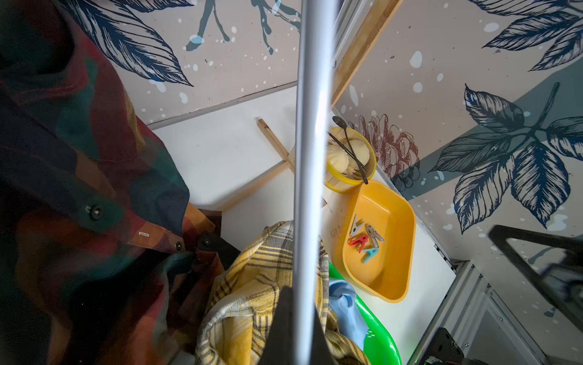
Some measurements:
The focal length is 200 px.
Estimate, in the real 3D scene, the distance from the surface at [349, 248] to the surface at [80, 47].
A: 0.520 metres B: 1.010 metres

A

What's the as-the-crow-flies distance from the surface at [52, 338] to the surface at [190, 147]?
A: 0.112 metres B: 0.389 metres C: 0.209 metres D: 0.060 metres

B

Between the surface at [372, 55] and the surface at [349, 248], which is at greater depth?
A: the surface at [349, 248] B: the surface at [372, 55]

B

How far are the surface at [463, 212] and the surface at [496, 270] from each other?
A: 0.288 metres B: 0.171 metres

B

